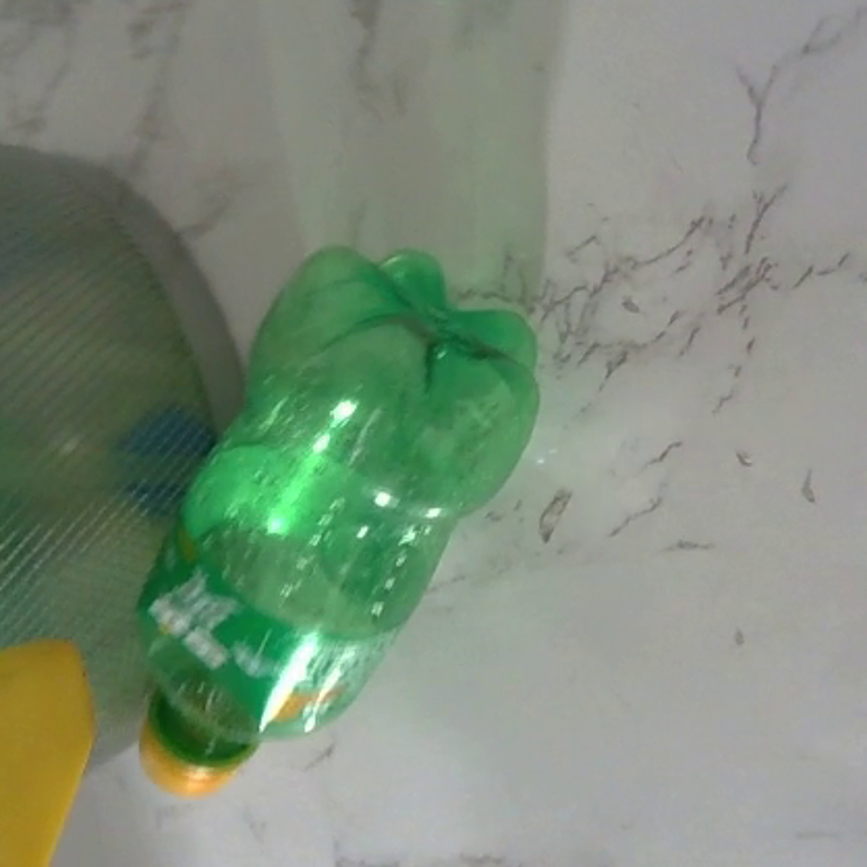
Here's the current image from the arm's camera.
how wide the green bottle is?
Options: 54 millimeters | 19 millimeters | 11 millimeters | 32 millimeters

54 millimeters

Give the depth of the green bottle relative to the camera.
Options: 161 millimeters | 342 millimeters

161 millimeters

